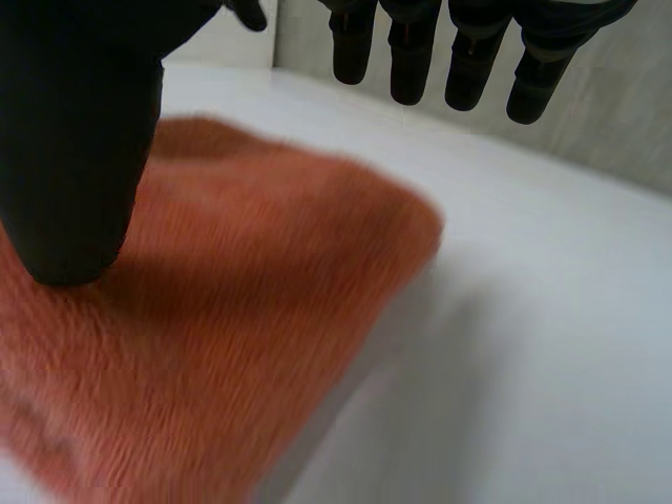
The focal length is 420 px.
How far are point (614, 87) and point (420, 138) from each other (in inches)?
9.33

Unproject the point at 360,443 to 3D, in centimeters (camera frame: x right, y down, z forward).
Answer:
(1.0, 6.9, 14.6)

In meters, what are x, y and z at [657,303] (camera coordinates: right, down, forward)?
(0.206, 0.035, 0.259)

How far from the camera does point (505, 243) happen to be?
298 mm

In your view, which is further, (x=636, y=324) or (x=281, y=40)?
(x=281, y=40)

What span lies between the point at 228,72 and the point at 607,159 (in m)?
0.599

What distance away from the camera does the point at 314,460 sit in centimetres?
13.7

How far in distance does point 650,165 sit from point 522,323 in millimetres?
419

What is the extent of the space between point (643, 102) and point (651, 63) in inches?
1.64

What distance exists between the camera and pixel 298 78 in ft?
2.593

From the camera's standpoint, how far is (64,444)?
0.115 m

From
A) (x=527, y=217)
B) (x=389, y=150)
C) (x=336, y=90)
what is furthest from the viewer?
(x=336, y=90)

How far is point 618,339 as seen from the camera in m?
0.219

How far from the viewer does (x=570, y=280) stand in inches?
10.47

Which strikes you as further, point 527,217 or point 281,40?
point 281,40

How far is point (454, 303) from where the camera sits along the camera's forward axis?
224 mm

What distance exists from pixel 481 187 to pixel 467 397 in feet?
0.893

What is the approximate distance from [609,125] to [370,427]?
535 millimetres

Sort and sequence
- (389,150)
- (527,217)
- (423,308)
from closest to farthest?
(423,308)
(527,217)
(389,150)

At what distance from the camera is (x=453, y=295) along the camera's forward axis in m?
0.231

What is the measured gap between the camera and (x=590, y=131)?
1.724 feet

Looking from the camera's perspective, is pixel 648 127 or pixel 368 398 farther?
pixel 648 127

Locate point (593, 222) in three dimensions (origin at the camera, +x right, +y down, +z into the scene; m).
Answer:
(0.234, -0.024, 0.368)
